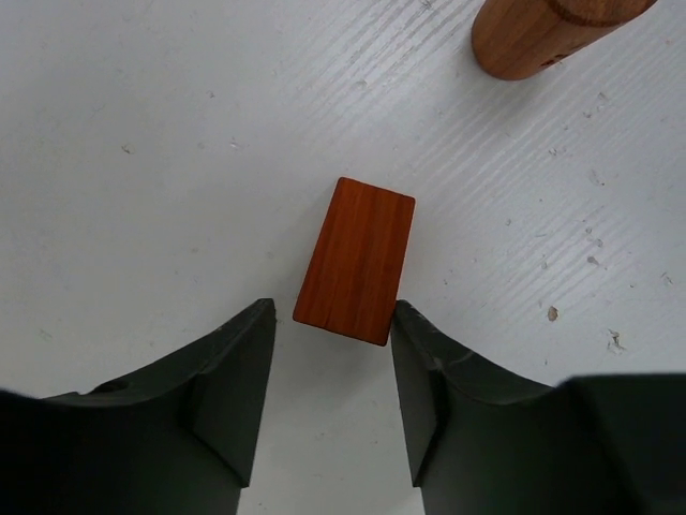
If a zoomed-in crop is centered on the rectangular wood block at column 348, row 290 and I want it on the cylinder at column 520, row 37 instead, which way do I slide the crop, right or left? right
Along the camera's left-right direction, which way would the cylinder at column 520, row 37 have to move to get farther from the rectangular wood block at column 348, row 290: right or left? right
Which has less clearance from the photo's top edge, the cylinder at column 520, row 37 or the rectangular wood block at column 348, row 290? the cylinder
